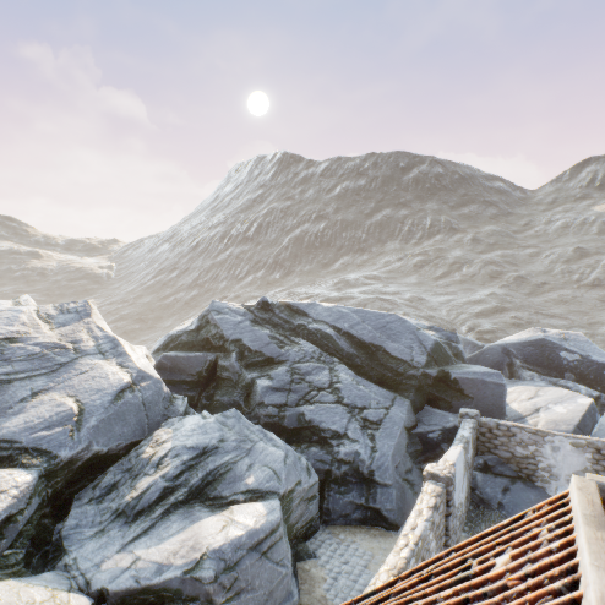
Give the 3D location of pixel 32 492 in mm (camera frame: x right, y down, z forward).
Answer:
(-6553, 4629, 8847)

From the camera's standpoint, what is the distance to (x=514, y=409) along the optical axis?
61.9 feet

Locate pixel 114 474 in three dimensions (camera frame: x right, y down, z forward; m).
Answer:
(-5.65, 5.18, 11.17)

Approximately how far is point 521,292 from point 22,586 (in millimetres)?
59265

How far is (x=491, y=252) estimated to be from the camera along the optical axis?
71.4 m

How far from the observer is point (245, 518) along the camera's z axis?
9.64m

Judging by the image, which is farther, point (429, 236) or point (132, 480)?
point (429, 236)

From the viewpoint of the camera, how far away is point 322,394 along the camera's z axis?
15937 millimetres

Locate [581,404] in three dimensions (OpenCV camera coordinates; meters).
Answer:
(12.05, 4.52, 18.23)

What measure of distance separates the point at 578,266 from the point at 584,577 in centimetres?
6862

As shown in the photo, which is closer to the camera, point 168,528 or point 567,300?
point 168,528

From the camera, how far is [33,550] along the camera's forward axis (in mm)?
9326

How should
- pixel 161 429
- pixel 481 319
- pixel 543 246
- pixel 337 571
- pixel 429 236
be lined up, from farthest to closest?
pixel 429 236 → pixel 543 246 → pixel 481 319 → pixel 161 429 → pixel 337 571

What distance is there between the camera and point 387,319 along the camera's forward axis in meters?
21.1

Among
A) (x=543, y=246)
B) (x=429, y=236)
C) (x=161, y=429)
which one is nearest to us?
(x=161, y=429)

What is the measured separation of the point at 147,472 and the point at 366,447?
7.41m

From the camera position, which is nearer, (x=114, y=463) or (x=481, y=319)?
(x=114, y=463)

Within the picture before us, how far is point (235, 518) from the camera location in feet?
31.8

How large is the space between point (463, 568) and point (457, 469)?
8.32 metres

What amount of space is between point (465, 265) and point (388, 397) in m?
55.5

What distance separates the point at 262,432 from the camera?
13053 mm

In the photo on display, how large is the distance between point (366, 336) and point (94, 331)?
41.1ft

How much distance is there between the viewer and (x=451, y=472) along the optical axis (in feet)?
35.0
